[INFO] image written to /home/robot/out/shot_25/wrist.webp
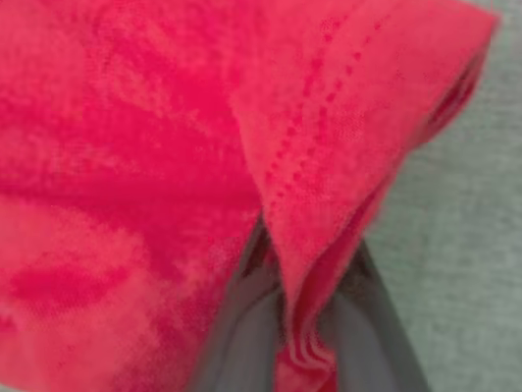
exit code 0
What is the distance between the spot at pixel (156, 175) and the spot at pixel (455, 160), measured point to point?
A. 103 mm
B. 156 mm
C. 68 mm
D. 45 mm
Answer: C.
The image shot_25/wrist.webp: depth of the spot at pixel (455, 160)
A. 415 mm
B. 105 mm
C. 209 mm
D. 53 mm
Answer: B.
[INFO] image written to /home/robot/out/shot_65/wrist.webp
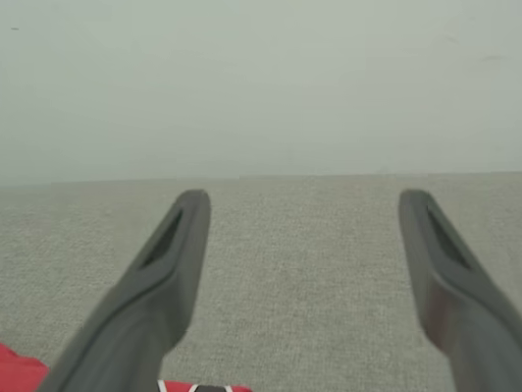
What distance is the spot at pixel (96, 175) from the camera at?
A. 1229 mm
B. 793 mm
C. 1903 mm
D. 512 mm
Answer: B.
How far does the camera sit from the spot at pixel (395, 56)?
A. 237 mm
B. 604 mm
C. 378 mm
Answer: B.
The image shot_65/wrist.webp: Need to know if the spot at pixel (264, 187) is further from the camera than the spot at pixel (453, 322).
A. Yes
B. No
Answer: A.
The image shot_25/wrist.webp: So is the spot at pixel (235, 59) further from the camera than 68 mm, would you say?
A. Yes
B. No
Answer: A.
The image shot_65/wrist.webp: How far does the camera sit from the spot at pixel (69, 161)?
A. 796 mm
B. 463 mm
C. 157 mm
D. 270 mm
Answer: A.
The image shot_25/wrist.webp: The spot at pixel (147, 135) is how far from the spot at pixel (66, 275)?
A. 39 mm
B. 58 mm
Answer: A.
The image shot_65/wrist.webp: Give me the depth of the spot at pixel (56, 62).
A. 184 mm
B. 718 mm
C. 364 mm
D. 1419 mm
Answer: B.
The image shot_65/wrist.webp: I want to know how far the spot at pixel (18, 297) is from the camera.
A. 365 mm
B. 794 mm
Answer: A.
